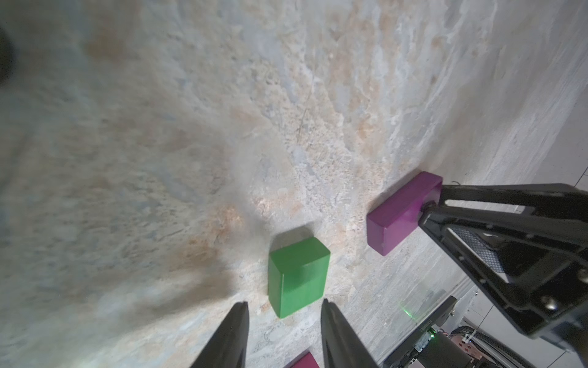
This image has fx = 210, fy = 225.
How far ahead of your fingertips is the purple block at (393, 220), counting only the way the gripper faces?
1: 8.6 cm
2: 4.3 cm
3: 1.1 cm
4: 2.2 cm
2: 4.3 cm
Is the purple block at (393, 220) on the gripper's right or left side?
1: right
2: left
1: right
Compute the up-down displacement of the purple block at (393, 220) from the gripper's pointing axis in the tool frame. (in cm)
Up: 1.7 cm
